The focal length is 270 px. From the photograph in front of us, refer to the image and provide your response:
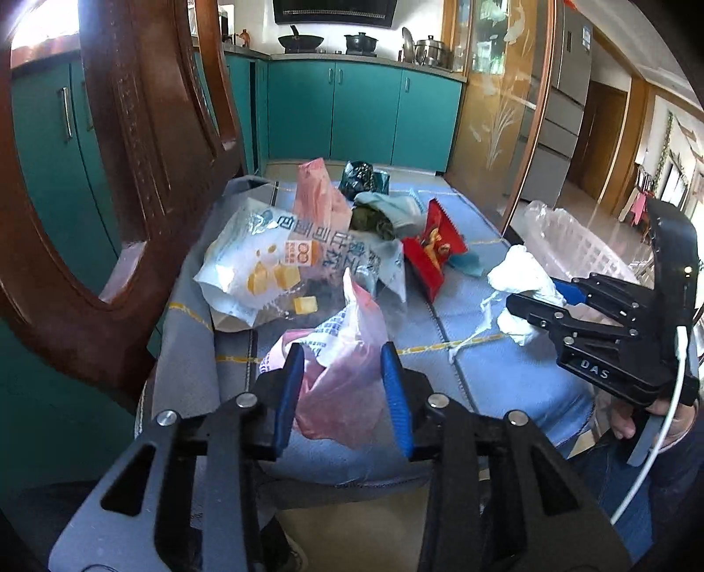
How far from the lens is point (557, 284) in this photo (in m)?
0.173

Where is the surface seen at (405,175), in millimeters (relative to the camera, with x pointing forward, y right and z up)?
(1746, 450, 749)

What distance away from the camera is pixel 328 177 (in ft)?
0.792

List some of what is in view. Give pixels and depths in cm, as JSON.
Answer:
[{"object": "bench", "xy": [505, 379], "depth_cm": 19.3}, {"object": "pink bag", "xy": [339, 379], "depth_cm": 12.1}]

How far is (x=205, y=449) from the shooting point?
6.1 cm

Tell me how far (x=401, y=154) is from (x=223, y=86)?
65.65 inches

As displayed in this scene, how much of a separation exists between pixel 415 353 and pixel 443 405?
0.150 metres

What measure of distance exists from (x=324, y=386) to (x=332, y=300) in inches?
3.30

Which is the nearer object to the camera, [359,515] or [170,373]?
[170,373]

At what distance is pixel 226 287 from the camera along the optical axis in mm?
171

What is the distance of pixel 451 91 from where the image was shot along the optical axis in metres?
1.374

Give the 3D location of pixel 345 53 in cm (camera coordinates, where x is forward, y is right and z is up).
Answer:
(139.4, 3.0, 162.2)

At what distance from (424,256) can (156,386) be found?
0.232m

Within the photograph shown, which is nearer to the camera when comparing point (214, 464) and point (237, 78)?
point (214, 464)

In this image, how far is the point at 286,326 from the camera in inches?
9.17

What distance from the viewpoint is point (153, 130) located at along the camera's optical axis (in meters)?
0.150

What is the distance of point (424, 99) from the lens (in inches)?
56.43

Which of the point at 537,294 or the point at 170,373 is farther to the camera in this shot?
the point at 537,294
